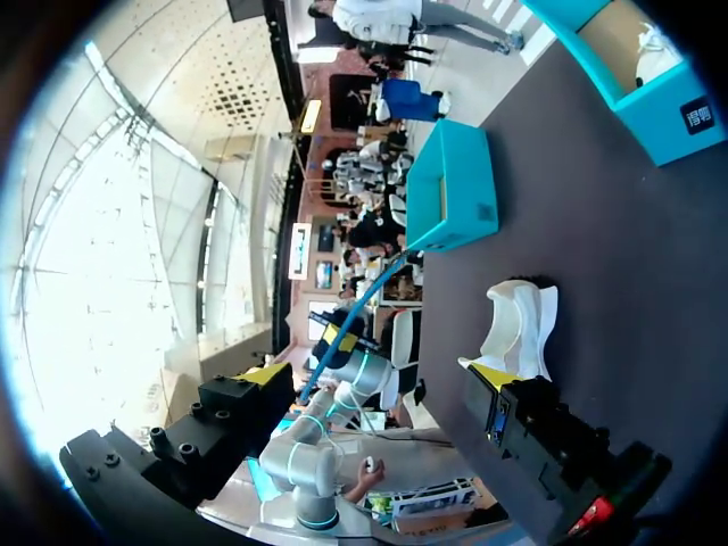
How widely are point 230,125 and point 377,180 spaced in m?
4.707

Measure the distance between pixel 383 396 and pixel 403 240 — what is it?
1.360 metres

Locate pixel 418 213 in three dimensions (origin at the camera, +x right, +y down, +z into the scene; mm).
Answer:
(141, -247, 857)

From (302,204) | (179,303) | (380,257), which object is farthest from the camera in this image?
(302,204)

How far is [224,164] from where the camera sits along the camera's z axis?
5.017 metres

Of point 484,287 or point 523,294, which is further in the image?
point 484,287

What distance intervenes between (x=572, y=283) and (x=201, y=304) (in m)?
6.498

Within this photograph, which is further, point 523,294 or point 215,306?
point 215,306

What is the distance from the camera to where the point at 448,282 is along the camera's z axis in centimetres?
80.3

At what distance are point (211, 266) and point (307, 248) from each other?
3.162 metres

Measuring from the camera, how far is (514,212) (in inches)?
17.62

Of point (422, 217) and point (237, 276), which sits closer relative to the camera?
point (422, 217)

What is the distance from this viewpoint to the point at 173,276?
12.423ft

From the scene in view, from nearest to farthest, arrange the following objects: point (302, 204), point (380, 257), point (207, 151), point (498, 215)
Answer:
point (498, 215) → point (380, 257) → point (207, 151) → point (302, 204)

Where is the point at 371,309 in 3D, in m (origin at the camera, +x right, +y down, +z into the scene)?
(-0.111, 0.389, 3.094)

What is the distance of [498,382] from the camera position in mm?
80

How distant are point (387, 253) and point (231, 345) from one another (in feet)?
17.375

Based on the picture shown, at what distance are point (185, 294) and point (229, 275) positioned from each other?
1.656 meters

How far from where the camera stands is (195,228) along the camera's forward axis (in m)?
4.465

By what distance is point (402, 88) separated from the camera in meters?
2.348

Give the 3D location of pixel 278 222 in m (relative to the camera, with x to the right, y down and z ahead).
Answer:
(-3.338, -1.887, 7.209)

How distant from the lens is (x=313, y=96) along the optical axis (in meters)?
5.281

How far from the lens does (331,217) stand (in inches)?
294.11
